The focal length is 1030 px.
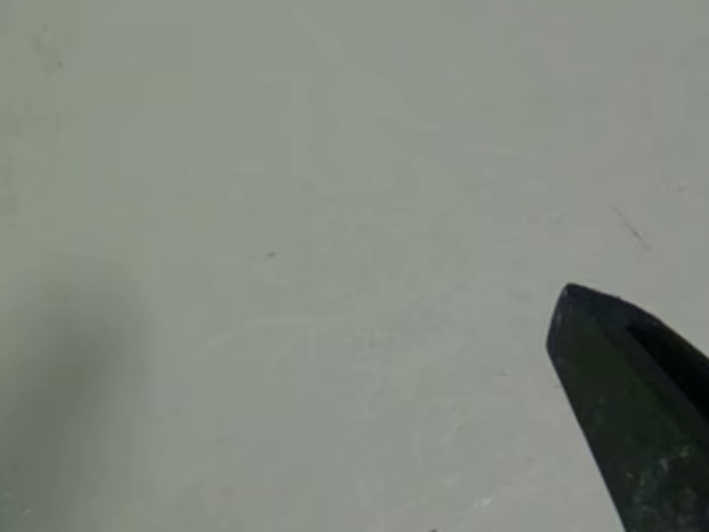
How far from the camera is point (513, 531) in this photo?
221 mm

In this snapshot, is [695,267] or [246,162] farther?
[695,267]

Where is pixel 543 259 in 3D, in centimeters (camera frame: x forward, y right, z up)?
(23.7, 3.8, 0.1)

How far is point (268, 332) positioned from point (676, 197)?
9.9 cm

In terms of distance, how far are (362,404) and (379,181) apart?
0.156ft

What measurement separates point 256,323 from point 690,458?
11.8cm

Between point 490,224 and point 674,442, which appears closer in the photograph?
point 674,442

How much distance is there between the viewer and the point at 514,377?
229 millimetres

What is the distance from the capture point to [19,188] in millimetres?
197

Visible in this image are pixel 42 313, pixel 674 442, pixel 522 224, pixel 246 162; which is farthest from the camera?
pixel 522 224

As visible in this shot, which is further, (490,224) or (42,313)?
(490,224)

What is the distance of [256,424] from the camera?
206mm

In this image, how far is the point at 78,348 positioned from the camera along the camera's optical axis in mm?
195

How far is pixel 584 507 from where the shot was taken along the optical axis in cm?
22.8

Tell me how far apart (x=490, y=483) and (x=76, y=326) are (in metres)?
0.091

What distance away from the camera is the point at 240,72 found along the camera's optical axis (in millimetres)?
220

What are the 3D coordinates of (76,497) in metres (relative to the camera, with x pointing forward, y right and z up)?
(0.189, -0.053, -0.044)

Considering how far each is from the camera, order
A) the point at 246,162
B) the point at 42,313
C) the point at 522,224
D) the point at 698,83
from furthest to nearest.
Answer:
the point at 698,83 > the point at 522,224 > the point at 246,162 > the point at 42,313

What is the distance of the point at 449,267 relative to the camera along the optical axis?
9.00 inches

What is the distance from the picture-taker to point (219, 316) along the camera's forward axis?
20.7 centimetres

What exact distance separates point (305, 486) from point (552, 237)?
0.256 feet

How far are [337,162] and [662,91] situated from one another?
80 mm

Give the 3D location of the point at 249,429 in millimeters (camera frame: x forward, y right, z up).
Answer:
(205, -21, -33)
